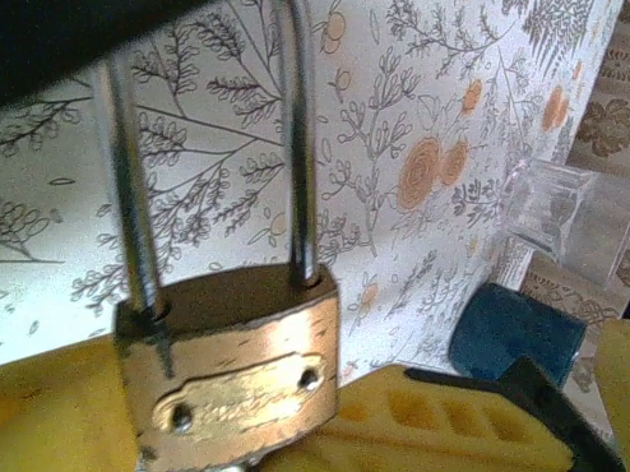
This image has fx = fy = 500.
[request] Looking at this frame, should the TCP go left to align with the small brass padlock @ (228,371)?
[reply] yes
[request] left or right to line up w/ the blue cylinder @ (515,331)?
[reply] right
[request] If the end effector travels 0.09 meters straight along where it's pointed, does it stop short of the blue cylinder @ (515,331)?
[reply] yes
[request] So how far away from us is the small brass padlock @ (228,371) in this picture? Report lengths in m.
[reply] 0.071
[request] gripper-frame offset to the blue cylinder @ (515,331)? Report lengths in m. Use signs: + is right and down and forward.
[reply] [0.112, 0.207, 0.219]
